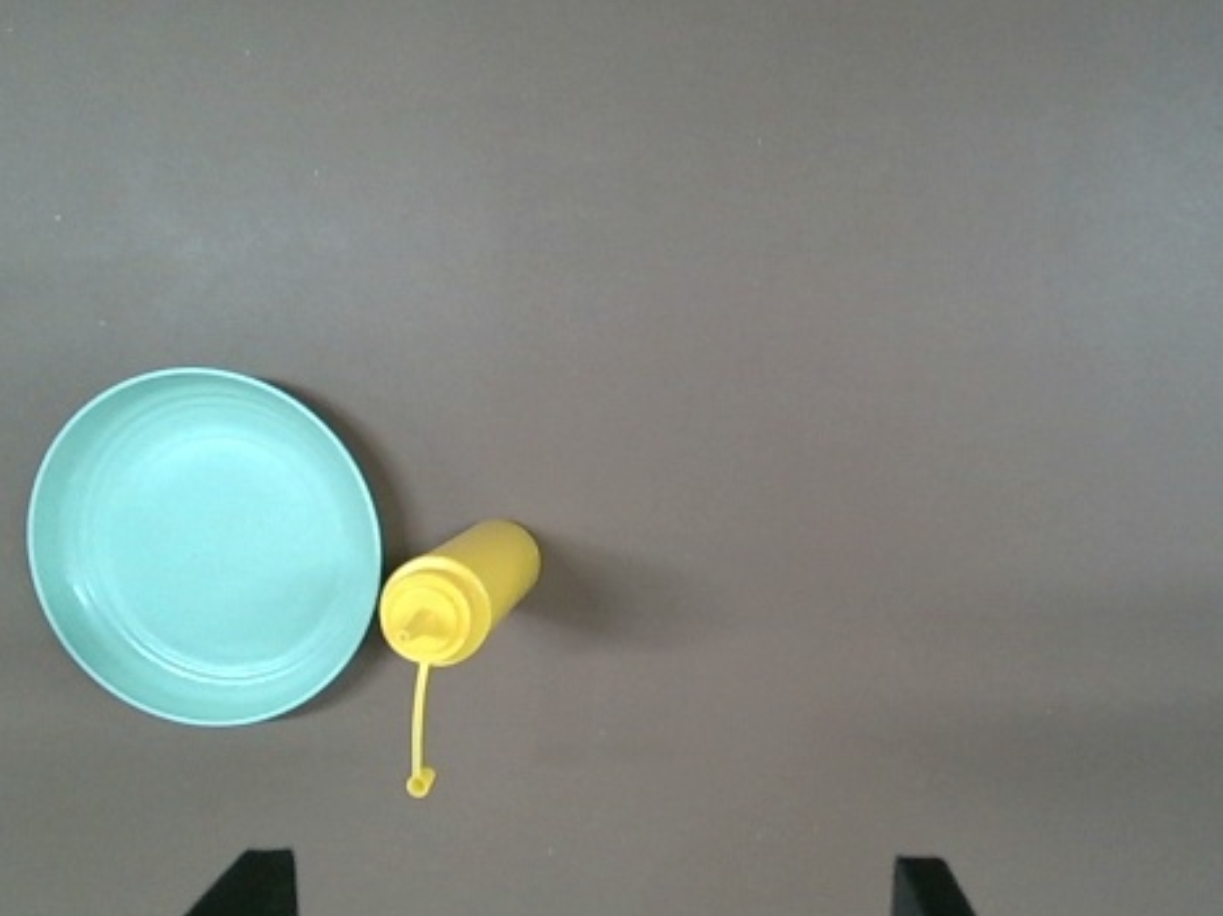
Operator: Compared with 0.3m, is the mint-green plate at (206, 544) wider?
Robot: no
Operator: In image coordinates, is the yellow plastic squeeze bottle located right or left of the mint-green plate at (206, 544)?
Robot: right
